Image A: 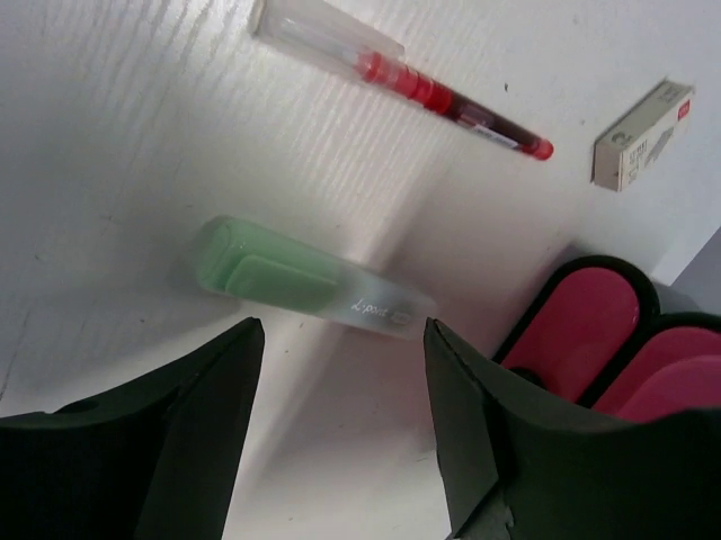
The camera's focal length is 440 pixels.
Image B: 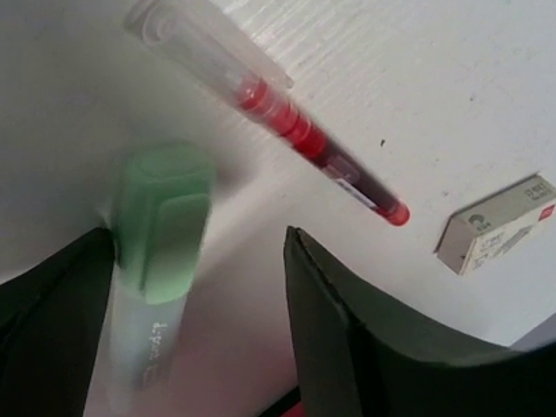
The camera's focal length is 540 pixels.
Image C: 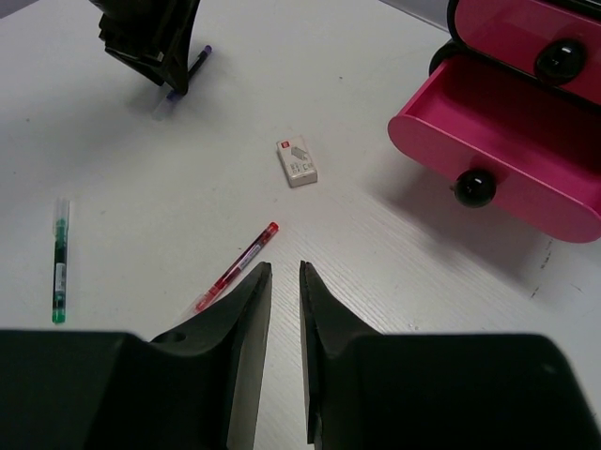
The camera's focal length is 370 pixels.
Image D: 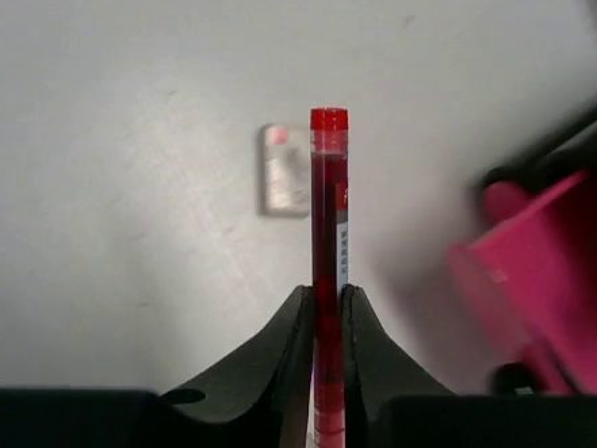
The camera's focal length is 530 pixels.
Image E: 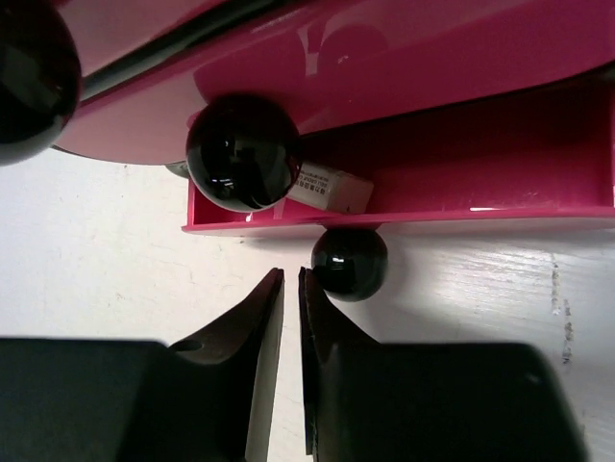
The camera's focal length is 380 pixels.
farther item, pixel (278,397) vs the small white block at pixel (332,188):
pixel (278,397)
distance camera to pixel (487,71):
7.9 cm
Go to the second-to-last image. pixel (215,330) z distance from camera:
31.7 cm
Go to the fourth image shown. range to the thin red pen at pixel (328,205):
12.8 cm
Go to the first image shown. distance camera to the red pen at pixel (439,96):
14.3 cm
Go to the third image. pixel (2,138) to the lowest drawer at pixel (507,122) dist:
57.9 cm
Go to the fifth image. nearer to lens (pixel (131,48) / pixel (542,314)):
pixel (131,48)
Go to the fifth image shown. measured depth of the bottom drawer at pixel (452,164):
14.9 cm
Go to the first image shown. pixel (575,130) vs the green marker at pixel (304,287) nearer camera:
the green marker at pixel (304,287)
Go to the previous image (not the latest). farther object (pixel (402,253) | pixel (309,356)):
pixel (402,253)
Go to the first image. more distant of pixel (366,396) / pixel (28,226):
pixel (366,396)
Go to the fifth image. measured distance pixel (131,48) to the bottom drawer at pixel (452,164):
11.8 cm
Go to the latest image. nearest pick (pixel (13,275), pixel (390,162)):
pixel (390,162)
